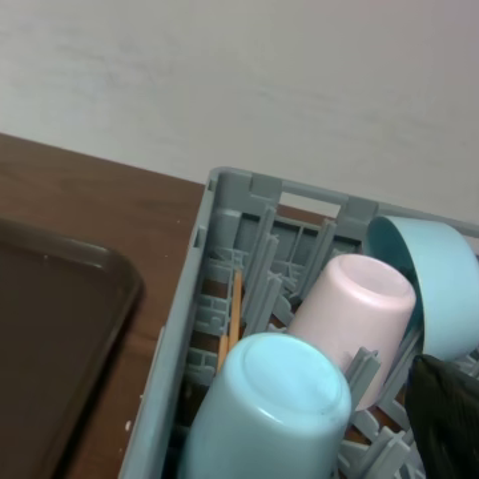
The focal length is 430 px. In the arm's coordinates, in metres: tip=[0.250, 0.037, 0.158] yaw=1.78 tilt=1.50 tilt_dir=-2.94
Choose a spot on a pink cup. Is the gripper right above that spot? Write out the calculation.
Pink cup: pixel (353, 314)
Going straight down, the gripper lands: below the image
Offset right in the image ≈ 0.112 m
Offset up in the image ≈ 0.138 m
Image right, in the arm's axes = (cos(yaw), sin(yaw)) = (cos(1.78), sin(1.78)) = (-0.208, 0.978)
Image up, in the arm's axes = (-sin(yaw), cos(yaw)) = (-0.978, -0.208)
Move = offset right * image right + offset up * image up = 0.112 * (-0.208, 0.978) + 0.138 * (-0.978, -0.208) = (-0.158, 0.081) m
New position = tip + move = (0.250, 0.037) + (-0.158, 0.081) = (0.092, 0.118) m
Length of the move = sqrt((-0.158)^2 + 0.081^2) = 0.178 m
Lined up (within 0.02 m)? 0.178 >= 0.02, so no
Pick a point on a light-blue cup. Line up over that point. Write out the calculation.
Light-blue cup: pixel (270, 423)
Going straight down, the gripper lands: below the image
Offset right in the image ≈ 0.044 m
Offset up in the image ≈ 0.047 m
Image right, in the arm's axes = (cos(yaw), sin(yaw)) = (cos(1.78), sin(1.78)) = (-0.208, 0.978)
Image up, in the arm's axes = (-sin(yaw), cos(yaw)) = (-0.978, -0.208)
Move = offset right * image right + offset up * image up = 0.044 * (-0.208, 0.978) + 0.047 * (-0.978, -0.208) = (-0.055, 0.033) m
New position = tip + move = (0.250, 0.037) + (-0.055, 0.033) = (0.195, 0.070) m
Length of the move = sqrt((-0.055)^2 + 0.033^2) = 0.064 m
Already lined up (within 0.02 m)? 0.064 >= 0.02, so no
